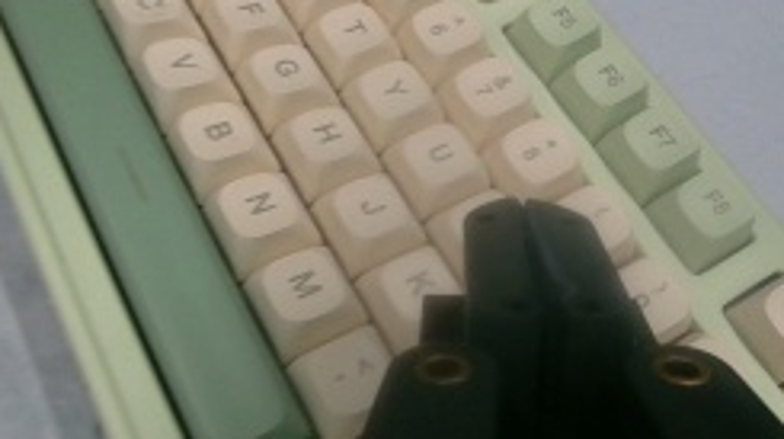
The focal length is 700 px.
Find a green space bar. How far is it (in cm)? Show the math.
Position in the image: (235, 398)
Opposite edges: (101, 238), (190, 193)
Apparent size = √((190 - 101)² + (238 - 193)²) = 100 px
Physical size ≈ 1.7 cm
Distance = focal length × physical size / apparent size = 700 × 1.7 / 100 = 11.9 cm
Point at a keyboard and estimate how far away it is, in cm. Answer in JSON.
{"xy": [286, 52], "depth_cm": 15.1}
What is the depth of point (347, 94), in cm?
15.3
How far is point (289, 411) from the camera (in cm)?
11.7
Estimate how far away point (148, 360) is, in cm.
12.2
